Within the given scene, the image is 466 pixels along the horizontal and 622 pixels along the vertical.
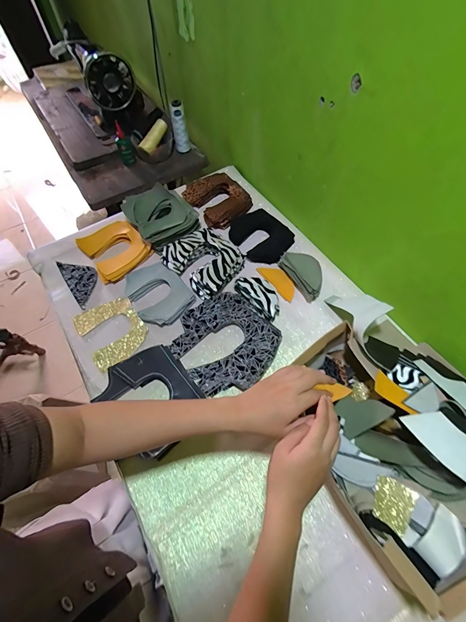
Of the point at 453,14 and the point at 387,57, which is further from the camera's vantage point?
the point at 387,57

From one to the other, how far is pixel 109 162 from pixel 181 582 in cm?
102.0

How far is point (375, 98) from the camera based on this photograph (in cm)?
44.1

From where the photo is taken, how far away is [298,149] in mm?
627

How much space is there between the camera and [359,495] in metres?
0.43

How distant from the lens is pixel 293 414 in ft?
1.22

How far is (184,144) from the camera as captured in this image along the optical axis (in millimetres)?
904

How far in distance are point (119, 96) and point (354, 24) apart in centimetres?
71.7

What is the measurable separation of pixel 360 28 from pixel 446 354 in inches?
21.33

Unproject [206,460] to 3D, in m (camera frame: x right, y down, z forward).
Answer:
(-0.045, 0.255, 0.501)

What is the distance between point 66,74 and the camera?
46.15 inches

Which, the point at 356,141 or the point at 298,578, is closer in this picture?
the point at 298,578

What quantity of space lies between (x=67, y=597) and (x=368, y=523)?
36.2 centimetres

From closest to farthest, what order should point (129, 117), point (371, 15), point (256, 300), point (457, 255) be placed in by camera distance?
1. point (371, 15)
2. point (457, 255)
3. point (256, 300)
4. point (129, 117)

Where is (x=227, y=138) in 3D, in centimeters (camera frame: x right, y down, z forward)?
(-1.4, -49.7, 84.5)

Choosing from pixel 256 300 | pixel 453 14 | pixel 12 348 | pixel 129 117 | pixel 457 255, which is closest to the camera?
pixel 453 14

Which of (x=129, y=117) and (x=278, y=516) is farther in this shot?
(x=129, y=117)

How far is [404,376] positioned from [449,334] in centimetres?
12.1

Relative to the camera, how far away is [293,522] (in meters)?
0.32

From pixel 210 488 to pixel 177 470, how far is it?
6.1cm

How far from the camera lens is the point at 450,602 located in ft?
1.10

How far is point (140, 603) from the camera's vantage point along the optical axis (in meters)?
0.33

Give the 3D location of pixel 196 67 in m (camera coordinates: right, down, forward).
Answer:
(-0.107, -0.705, 0.850)
